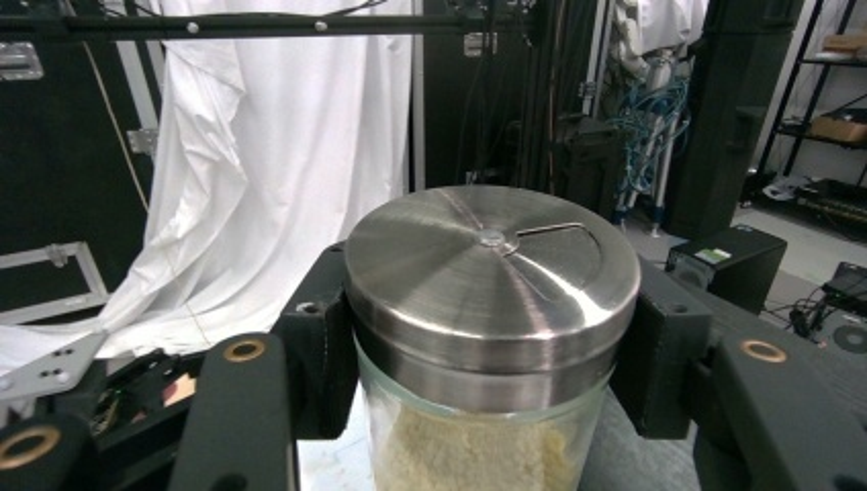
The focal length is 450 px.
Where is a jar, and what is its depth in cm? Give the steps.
Location: (491, 285)
Opposite edges: (356, 338), (618, 338)
Apparent size = 618 - 356 = 262 px
Real size ≈ 4.2 cm
Depth = focal length * real size / apparent size = 450 * 4.2 / 262 = 7.2 cm
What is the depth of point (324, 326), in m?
0.069
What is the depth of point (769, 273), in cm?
153.0
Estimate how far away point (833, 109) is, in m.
2.437
